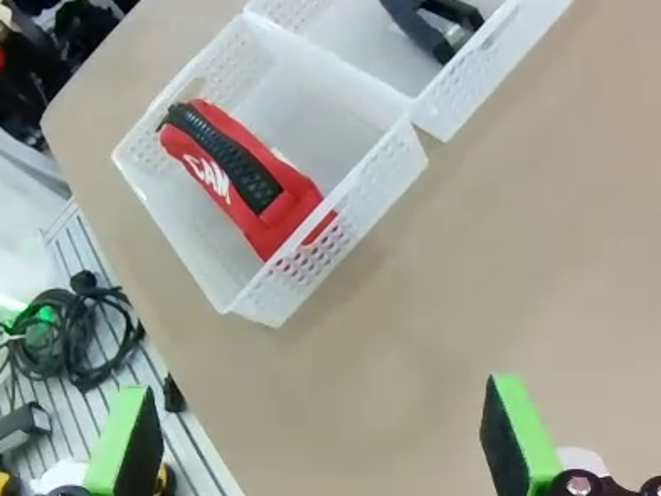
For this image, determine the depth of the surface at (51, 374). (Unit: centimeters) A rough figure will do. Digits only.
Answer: 83
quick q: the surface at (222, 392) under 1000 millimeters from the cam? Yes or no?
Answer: Yes.
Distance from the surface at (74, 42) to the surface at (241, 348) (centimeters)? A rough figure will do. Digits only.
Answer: 285
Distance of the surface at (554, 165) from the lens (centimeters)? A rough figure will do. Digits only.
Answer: 45
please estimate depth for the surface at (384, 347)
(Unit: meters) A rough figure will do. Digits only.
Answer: 0.46
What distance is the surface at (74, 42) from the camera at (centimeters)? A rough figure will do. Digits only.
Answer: 283
